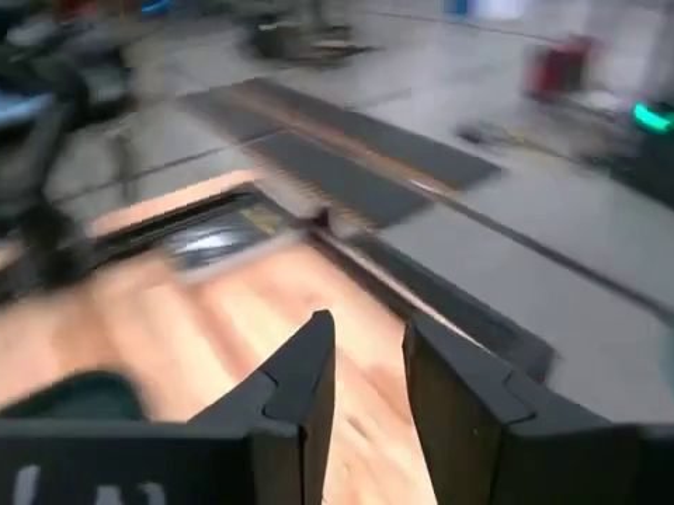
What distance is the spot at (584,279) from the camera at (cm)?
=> 209.5
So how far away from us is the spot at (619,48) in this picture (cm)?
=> 399.2
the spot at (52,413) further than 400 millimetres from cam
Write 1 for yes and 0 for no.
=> 1
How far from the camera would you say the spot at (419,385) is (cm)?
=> 9.0
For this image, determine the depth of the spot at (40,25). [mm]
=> 523
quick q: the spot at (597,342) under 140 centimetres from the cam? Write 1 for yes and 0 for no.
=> 0
